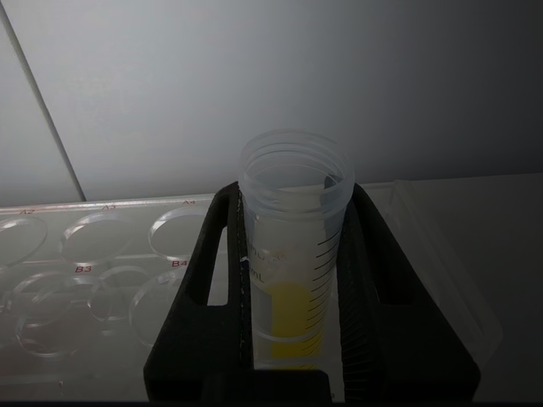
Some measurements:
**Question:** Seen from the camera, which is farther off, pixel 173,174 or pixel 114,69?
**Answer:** Pixel 173,174 is farther.

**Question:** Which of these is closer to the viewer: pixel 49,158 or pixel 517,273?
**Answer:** Looks like pixel 517,273.

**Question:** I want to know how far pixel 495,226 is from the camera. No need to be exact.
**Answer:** Approximately 25 centimeters.

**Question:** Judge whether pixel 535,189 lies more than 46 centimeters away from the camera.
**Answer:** no

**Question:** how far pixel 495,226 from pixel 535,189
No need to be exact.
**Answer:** I'd say 6 centimeters.

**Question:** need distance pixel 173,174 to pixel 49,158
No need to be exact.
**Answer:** It's about 9 centimeters.

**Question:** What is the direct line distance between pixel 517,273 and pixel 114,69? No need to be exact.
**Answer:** Approximately 28 centimeters.

